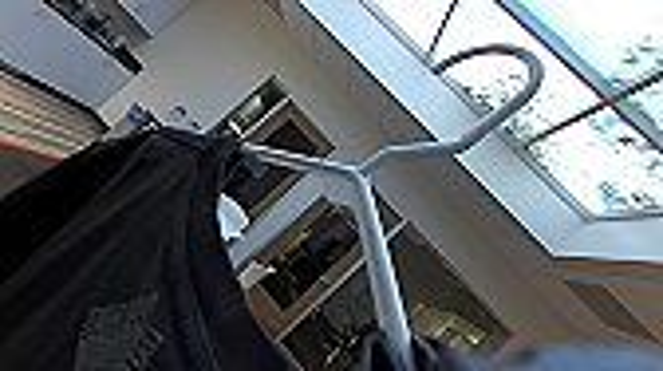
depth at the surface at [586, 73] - 2.32 m
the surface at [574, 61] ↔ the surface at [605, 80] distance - 0.23 m
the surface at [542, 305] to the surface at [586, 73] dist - 2.27 m
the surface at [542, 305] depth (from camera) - 3.48 m
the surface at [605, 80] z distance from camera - 2.30 m
